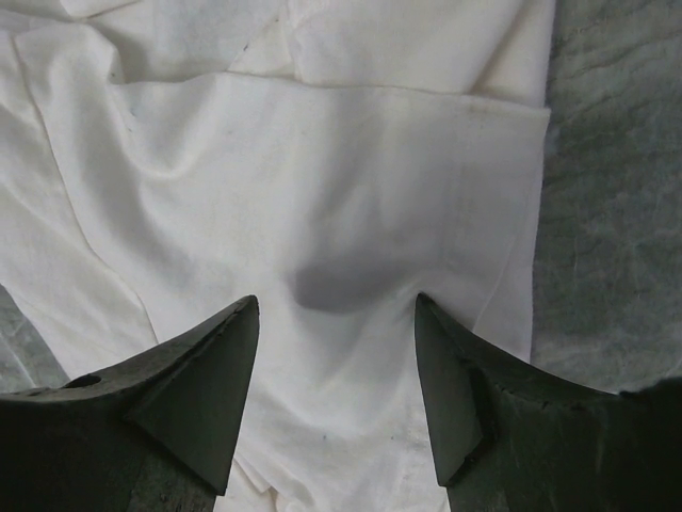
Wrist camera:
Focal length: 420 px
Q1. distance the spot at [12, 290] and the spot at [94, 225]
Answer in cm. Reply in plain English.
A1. 6.6 centimetres

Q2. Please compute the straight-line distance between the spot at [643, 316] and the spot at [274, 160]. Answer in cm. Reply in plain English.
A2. Somewhere around 12.9 centimetres.

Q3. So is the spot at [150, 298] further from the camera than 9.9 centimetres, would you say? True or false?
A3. True.

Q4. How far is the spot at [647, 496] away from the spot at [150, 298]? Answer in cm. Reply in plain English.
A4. Around 18.2 centimetres, point to point.

